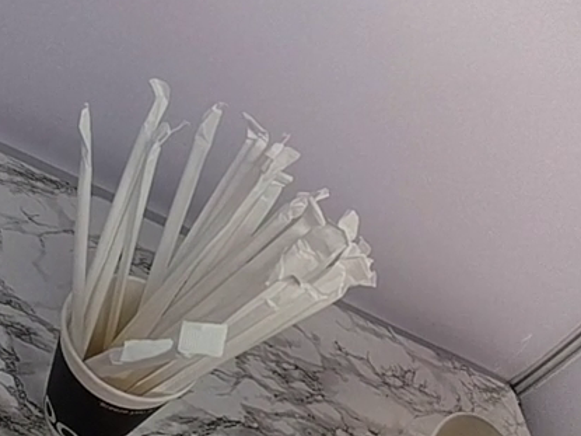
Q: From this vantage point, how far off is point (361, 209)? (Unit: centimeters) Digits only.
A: 58.8
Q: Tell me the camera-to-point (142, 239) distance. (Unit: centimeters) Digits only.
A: 48.9
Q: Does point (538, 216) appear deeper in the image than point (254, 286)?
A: Yes
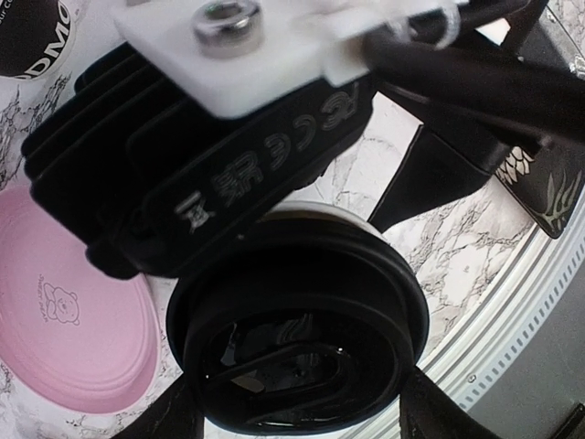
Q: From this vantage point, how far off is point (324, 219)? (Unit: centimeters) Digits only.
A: 9.3
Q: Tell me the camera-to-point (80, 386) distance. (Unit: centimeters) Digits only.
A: 20.7
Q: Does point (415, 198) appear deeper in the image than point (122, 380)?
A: No
